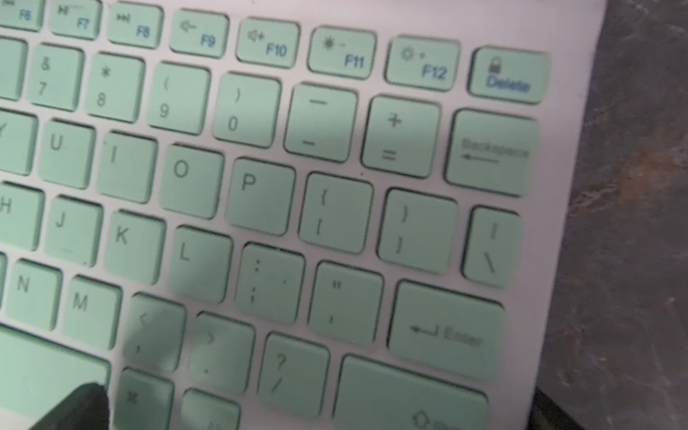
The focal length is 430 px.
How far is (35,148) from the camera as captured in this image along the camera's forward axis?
10.3 cm

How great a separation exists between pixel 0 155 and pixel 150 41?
5.1 centimetres

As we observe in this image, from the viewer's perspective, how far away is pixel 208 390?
10.0 centimetres

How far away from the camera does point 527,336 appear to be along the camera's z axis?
0.304 ft

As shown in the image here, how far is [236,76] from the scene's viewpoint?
95 mm

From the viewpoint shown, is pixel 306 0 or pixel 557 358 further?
pixel 557 358

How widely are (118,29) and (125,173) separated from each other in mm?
33

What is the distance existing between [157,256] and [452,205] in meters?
0.068

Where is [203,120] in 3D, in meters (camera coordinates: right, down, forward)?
(-0.033, -0.021, 0.096)

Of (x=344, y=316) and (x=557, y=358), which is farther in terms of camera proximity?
(x=557, y=358)

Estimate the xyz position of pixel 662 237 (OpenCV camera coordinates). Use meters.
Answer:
(0.076, 0.004, 0.112)

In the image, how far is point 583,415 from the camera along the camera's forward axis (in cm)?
12.0

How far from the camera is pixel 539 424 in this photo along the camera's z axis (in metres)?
0.091

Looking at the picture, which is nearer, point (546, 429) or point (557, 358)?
point (546, 429)

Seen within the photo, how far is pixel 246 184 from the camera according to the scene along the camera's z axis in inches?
3.76

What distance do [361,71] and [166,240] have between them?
0.190 feet

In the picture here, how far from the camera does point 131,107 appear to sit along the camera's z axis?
0.322 feet

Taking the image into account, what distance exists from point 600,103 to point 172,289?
112 mm

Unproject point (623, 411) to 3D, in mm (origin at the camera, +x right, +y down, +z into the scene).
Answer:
(68, 45, 118)

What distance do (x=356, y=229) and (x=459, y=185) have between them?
2.3 cm

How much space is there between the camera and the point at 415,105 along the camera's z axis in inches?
3.58
